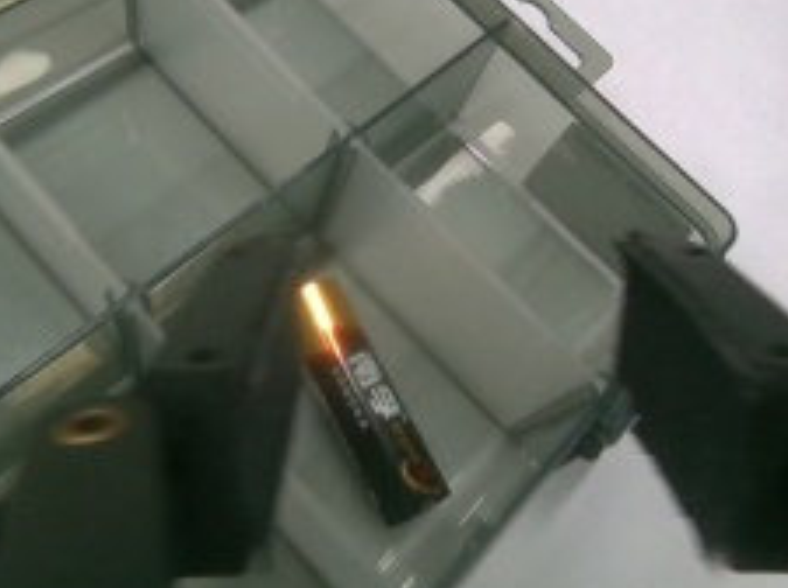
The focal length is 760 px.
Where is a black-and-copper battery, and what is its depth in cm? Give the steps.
Position in the image: (369, 414)
Opposite edges: (330, 416), (389, 385)
Size in pixels = sqrt((389 - 330)**2 + (416 - 385)**2) = 67 px
Actual size ~ 1.3 cm
Depth = focal length * actual size / size in pixels = 760 * 1.3 / 67 = 14.7 cm
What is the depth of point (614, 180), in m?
0.165
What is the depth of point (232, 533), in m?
0.067
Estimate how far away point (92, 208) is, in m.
0.162
